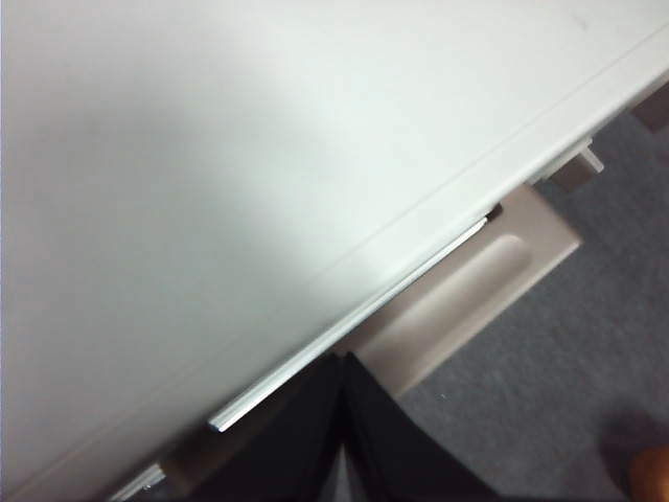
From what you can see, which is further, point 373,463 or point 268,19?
point 268,19

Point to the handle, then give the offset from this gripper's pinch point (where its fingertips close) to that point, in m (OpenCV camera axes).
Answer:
(469, 292), offset (0.036, -0.018, 0.013)

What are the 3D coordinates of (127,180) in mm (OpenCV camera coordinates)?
(-47, -16, 104)

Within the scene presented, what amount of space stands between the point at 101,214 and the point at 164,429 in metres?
0.047

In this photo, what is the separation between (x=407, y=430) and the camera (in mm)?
82

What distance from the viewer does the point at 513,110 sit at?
0.386 ft

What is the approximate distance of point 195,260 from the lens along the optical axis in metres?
0.104

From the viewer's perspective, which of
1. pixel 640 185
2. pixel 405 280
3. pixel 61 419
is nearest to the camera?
pixel 61 419

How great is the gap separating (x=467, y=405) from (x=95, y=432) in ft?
0.877

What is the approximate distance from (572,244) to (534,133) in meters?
0.043

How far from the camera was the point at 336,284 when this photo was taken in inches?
4.22

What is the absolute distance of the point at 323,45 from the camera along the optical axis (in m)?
0.114

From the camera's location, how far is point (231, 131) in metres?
0.109

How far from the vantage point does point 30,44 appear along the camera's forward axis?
4.16 inches

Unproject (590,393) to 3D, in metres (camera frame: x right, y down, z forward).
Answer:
(0.171, 0.098, 0.329)

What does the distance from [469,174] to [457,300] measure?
3.9cm

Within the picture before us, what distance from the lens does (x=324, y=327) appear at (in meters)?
0.107

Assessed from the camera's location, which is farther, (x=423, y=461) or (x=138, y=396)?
(x=138, y=396)
